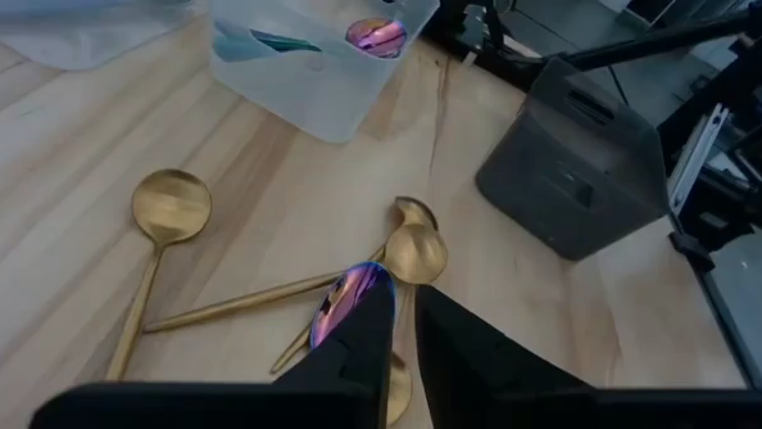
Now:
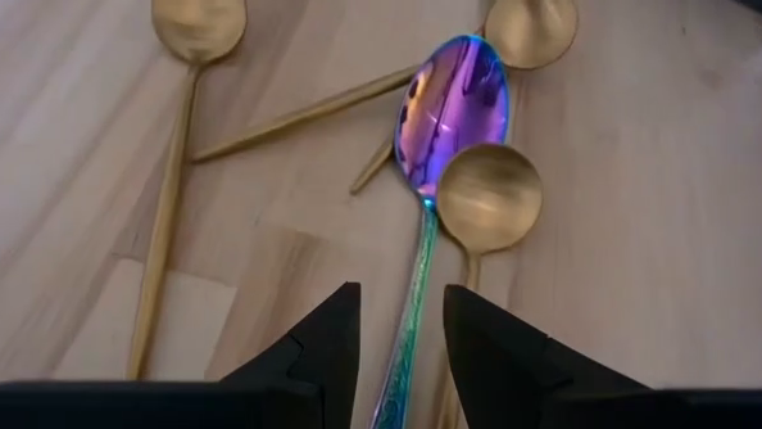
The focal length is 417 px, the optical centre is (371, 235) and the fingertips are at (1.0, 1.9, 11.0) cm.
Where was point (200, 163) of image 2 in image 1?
[150, 334]
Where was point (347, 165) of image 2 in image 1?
[270, 347]
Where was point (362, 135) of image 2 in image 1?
[286, 323]
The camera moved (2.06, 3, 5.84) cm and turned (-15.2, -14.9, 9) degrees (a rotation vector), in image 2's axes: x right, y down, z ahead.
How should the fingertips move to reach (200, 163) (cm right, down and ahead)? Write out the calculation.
Same point in image 1: (150, 334)
Lens distortion: small
With the camera's turn undone = (150, 334) rotated by (15.2, 14.9, -9) degrees = (287, 239)
Parallax in x = 287 - 200 = 87 px
Pixels from centre = 287 - 371 = -84 px
Depth = (focal length * move right - pixels from centre * move ahead) / parallax = (417 * 2.06 - (-84) * 5.84) / 87 = (859.02 - (-490.56)) / 87 = 1349.58 / 87 = 15.5 cm
Right of the camera = (x - centre x) * depth / focal length = (200 - 371) * 15.5 / 417 = -6.4 cm
Down from the camera = (y - centre y) * depth / focal length = (163 - 235) * 15.5 / 417 = -2.7 cm
Offset = (right, down, depth) - fingertips = (-6.4, -2.7, 15.5) - (1.0, 1.9, 11.0) = (-7.4, -4.6, 4.5) cm
Is that point where the fingertips would close? no
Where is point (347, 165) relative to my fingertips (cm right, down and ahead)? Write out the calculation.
Same point in image 1: (270, 347)
Lens distortion: small
With the camera's turn undone = (270, 347) rotated by (15.2, 14.9, -9) degrees = (391, 238)
Parallax in y = 238 - 165 = 73 px
Pixels from centre = 238 - 235 = 3 px
Depth = (focal length * move down - pixels from centre * move ahead) / parallax = (417 * 3 - 3 * 5.84) / 73 = (1251 - 17.52) / 73 = 1233.48 / 73 = 16.9 cm
Right of the camera = (x - centre x) * depth / focal length = (347 - 371) * 16.9 / 417 = -1.0 cm
Down from the camera = (y - centre y) * depth / focal length = (165 - 235) * 16.9 / 417 = -2.8 cm
Offset = (right, down, depth) - fingertips = (-1.0, -2.8, 16.9) - (1.0, 1.9, 11.0) = (-2.0, -4.7, 5.9) cm
Is that point where the fingertips would close? no
